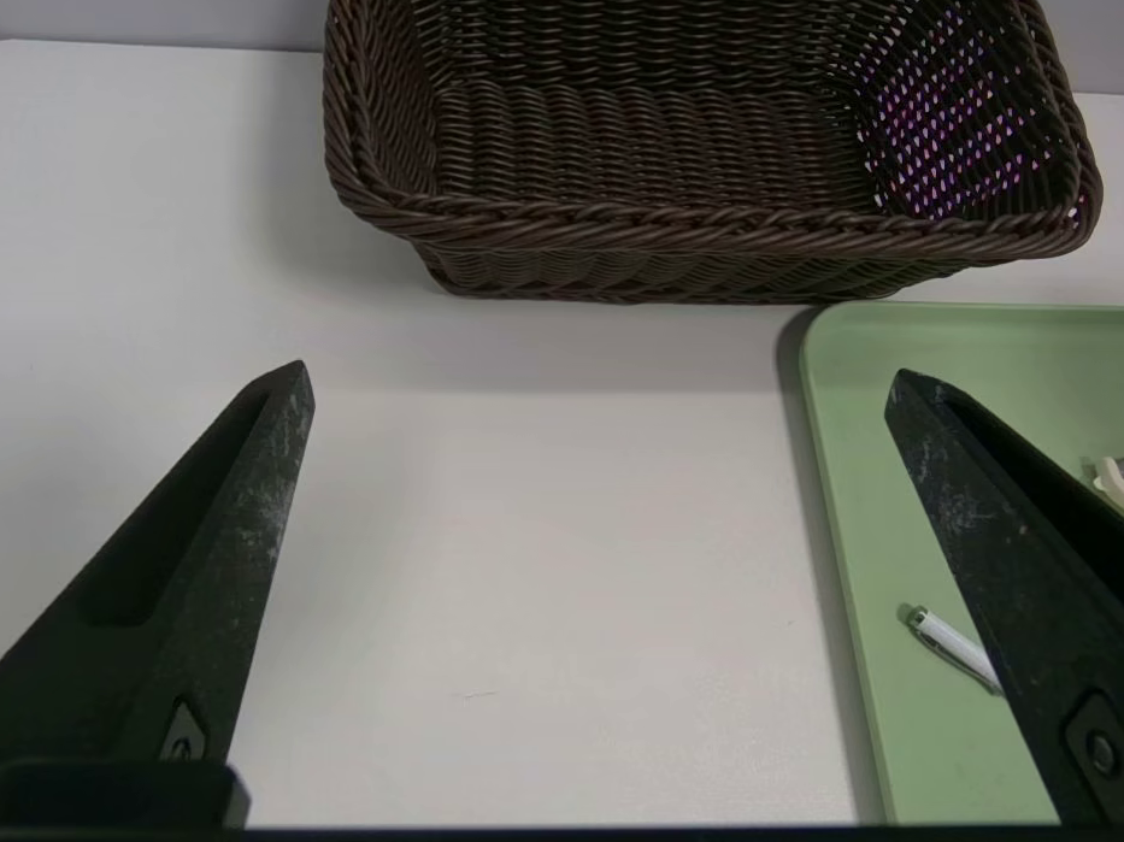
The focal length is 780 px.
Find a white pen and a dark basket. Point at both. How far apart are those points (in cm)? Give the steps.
White pen: pixel (942, 639), depth ≈ 30.7 cm
Dark basket: pixel (627, 139), depth ≈ 40.1 cm
Gap across the image ≈ 25.9 cm
Depth gap = 40.1 - 30.7 = 9.4 cm
Total distance = √(gap across the image² + depth gap²) = √(25.9² + 9.4²) = 27.6 cm
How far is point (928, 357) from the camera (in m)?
0.373
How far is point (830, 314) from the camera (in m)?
0.365
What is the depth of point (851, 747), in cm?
29.7
